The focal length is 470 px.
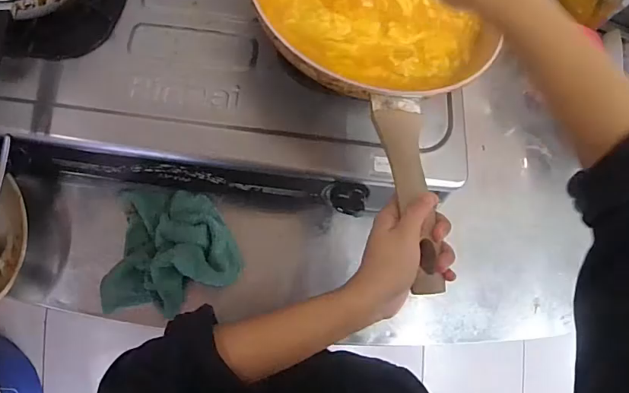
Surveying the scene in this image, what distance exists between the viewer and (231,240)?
549 mm

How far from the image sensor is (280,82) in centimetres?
52.3

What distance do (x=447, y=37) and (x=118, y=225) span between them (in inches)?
17.87

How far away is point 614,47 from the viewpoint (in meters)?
0.708

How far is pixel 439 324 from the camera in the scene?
608mm

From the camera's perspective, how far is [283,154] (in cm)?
52.7

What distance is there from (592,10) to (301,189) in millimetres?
628

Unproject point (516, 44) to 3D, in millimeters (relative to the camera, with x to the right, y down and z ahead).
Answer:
(125, -92, 259)

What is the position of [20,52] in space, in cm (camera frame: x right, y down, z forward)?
(-36.2, -16.0, 46.6)

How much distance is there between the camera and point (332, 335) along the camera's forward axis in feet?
1.210

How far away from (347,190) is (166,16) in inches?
11.91

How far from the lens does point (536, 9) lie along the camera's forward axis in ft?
0.808

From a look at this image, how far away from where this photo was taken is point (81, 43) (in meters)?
0.488

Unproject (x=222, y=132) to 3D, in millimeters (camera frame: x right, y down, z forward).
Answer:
(-103, -69, 508)

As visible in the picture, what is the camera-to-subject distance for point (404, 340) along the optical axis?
593 millimetres
